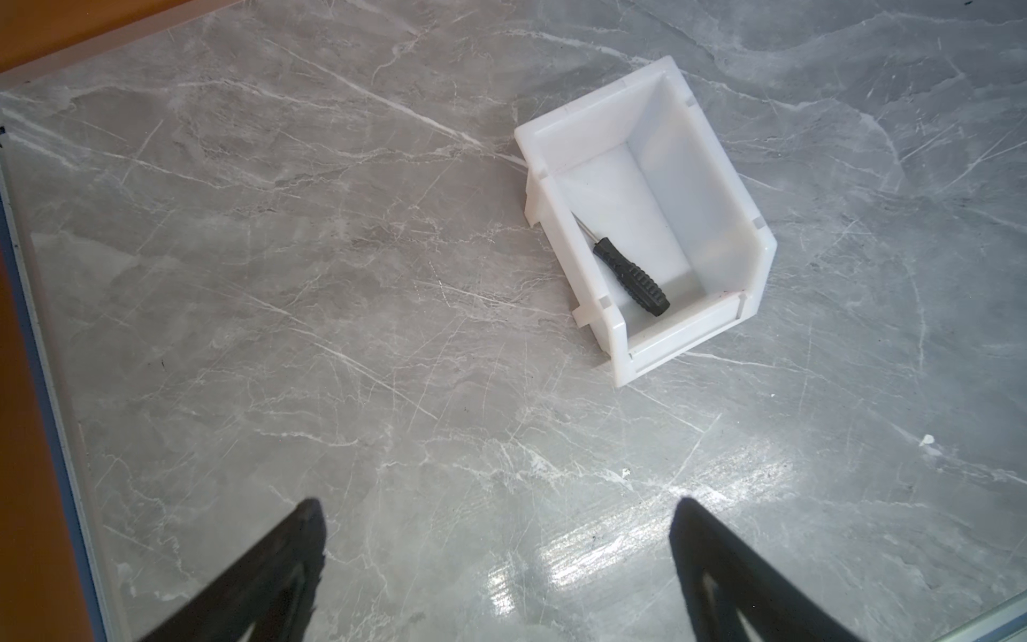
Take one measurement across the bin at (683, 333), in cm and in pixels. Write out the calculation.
Physical size: about 18.5 cm
Opposite edges: (577, 98), (707, 339)
Size in the image = sqrt((707 - 577)^2 + (339 - 98)^2) = 274 px
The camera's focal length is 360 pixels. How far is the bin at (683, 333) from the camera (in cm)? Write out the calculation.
Distance from the camera = focal length * physical size / size in the image = 360 * 18.5 / 274 = 24.3 cm
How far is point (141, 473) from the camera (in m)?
0.290
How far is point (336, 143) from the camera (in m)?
0.325
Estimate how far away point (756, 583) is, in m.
0.068
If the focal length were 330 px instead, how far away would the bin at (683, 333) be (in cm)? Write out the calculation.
Distance from the camera = focal length * physical size / size in the image = 330 * 18.5 / 274 = 22.3 cm
